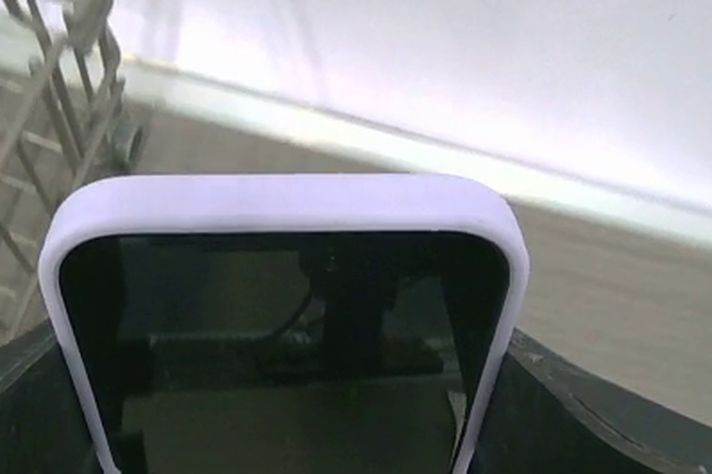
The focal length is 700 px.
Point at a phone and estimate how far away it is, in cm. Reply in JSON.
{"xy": [285, 342], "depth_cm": 11.7}
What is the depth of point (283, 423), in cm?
12.9
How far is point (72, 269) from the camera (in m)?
0.106
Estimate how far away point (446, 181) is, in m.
0.108
